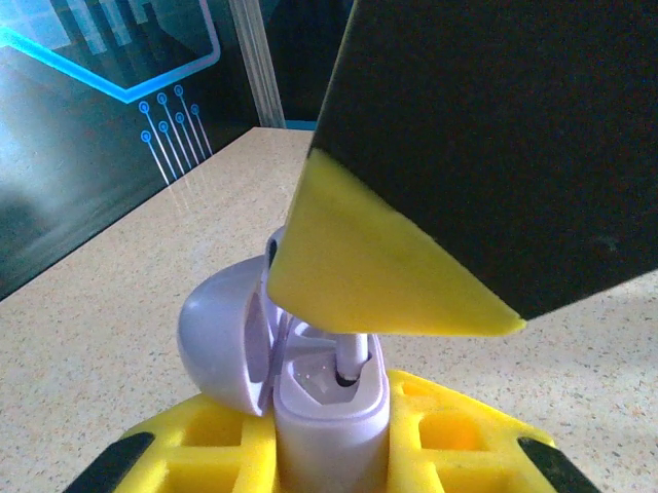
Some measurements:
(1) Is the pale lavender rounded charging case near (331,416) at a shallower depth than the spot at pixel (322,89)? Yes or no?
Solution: yes
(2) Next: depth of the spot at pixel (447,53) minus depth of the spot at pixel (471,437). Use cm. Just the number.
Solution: -2.7
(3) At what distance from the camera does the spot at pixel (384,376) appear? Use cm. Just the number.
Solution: 7.0
